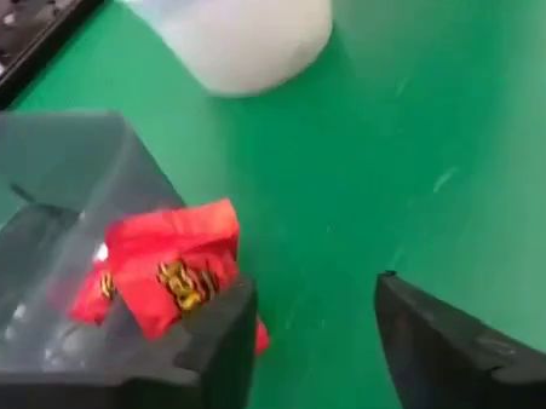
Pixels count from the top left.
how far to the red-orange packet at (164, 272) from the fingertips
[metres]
I'd put it at 0.062 metres.

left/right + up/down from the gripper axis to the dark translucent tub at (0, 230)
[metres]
You'd move 0.210 metres left and 0.044 metres down.

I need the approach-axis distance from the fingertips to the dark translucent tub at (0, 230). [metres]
I'd say 0.158 metres.

